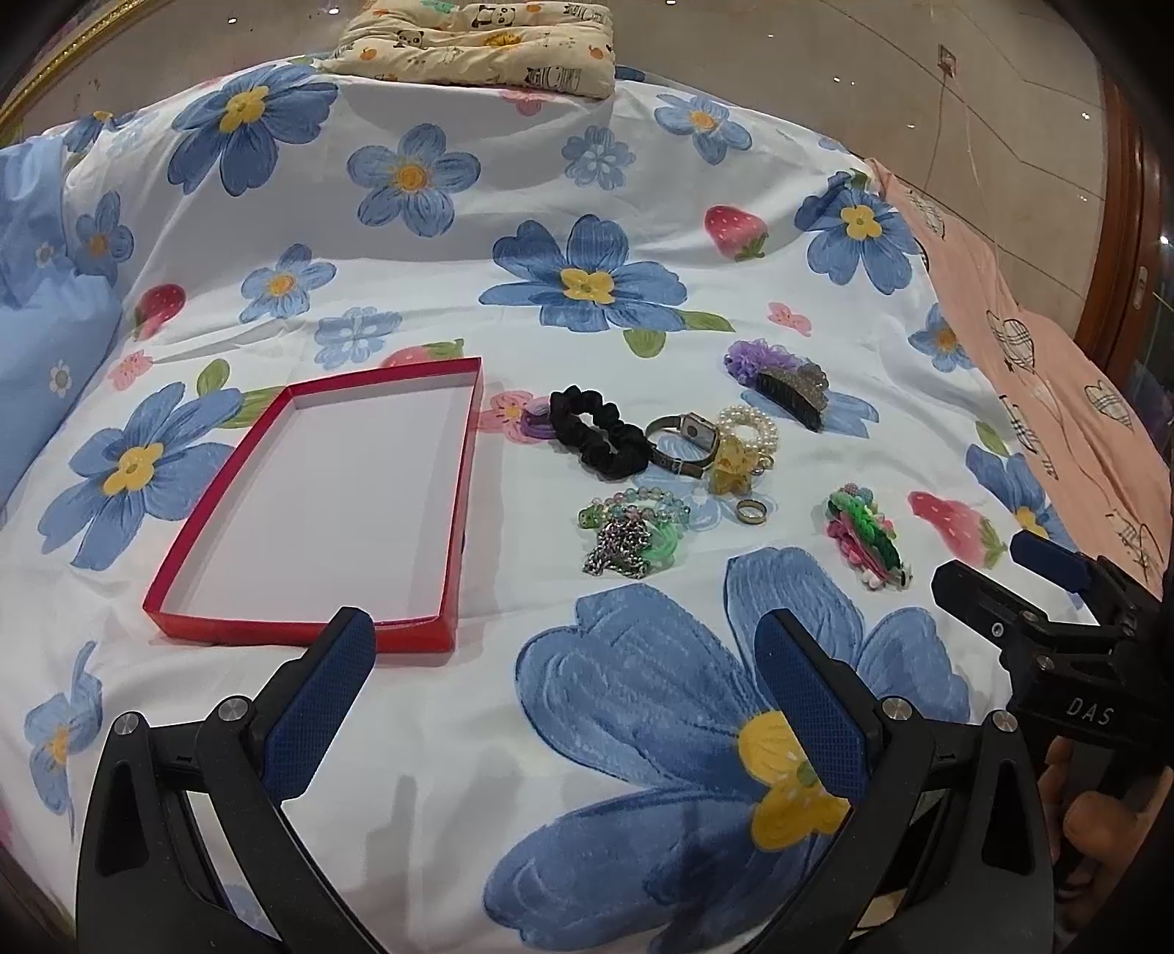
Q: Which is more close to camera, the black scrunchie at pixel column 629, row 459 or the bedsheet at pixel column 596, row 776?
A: The bedsheet, it seems.
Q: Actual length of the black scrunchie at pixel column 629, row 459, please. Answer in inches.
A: Looks like 3.5 inches.
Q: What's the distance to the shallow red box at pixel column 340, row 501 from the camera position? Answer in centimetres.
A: 29.8 centimetres from the camera.
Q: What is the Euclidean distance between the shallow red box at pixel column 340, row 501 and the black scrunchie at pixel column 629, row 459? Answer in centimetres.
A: Somewhere around 21.2 centimetres.
